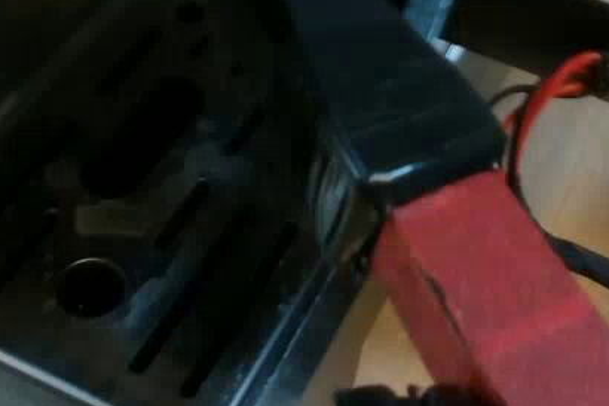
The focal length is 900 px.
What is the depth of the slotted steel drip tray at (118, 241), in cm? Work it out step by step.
Physical size ≈ 11.6 cm
Opposite edges: (14, 101), (306, 309)
Size in the image = √((306 - 14)² + (309 - 101)²) = 359 px
Depth = focal length · physical size / size in the image = 900 · 11.6 / 359 = 29.1 cm
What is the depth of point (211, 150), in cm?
28.9
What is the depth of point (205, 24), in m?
0.319
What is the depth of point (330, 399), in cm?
28.6
